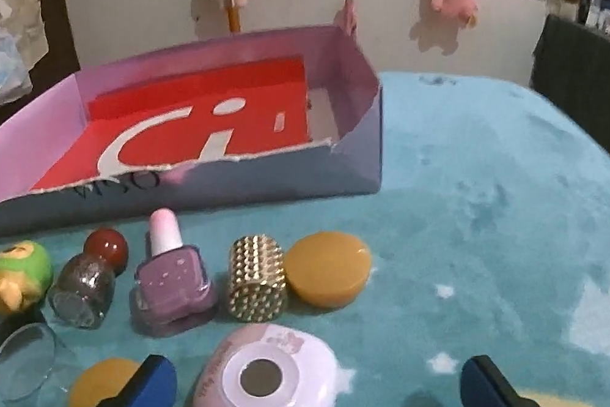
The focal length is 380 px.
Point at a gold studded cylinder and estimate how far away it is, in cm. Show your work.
Position in the image: (258, 284)
Edge pixels: (229, 278), (285, 278)
Span in the image = 285 − 229 = 56 px
Real span ≈ 2.3 cm
Depth = focal length × real span ÷ span in the image = 380 × 2.3 ÷ 56 = 15.6 cm
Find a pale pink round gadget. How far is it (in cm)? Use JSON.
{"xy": [265, 390], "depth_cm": 11.1}
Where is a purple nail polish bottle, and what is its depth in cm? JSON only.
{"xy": [173, 301], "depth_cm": 15.1}
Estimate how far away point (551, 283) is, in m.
0.161
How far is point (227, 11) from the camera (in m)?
0.986
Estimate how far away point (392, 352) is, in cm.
14.5
